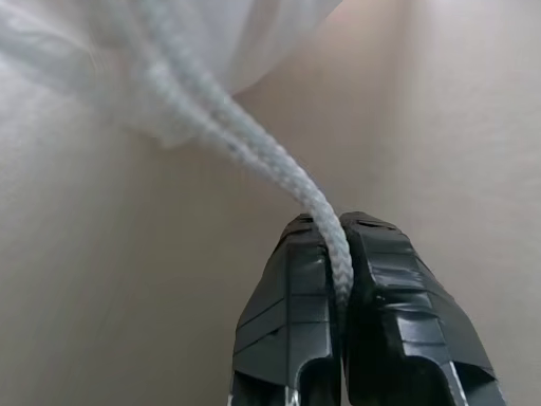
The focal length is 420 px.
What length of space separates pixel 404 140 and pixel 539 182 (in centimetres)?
4.6

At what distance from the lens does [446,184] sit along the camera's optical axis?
0.432ft

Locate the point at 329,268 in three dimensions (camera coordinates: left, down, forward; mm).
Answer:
(-10, 11, 68)

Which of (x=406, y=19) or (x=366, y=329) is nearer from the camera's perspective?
(x=366, y=329)

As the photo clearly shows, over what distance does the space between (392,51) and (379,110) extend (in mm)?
39

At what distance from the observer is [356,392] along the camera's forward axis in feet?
0.22

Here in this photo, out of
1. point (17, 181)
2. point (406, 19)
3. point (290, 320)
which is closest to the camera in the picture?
point (290, 320)

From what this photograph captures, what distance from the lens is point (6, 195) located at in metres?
0.13

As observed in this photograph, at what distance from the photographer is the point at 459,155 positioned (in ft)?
0.46

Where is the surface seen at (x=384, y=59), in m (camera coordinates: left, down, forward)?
(-0.047, -0.060, 0.169)

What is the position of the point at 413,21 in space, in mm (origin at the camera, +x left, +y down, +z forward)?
(-67, -84, 187)

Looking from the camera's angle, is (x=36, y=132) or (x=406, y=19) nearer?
(x=36, y=132)

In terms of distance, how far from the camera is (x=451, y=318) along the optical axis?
6.1cm

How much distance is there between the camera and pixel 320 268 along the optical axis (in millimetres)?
66

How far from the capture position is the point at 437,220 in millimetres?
123

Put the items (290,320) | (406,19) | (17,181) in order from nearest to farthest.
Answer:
(290,320), (17,181), (406,19)

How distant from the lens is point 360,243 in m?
0.07

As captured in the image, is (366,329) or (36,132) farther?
(36,132)

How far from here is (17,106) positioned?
138 mm

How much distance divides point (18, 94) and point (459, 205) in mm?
147

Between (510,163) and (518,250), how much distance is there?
0.04m
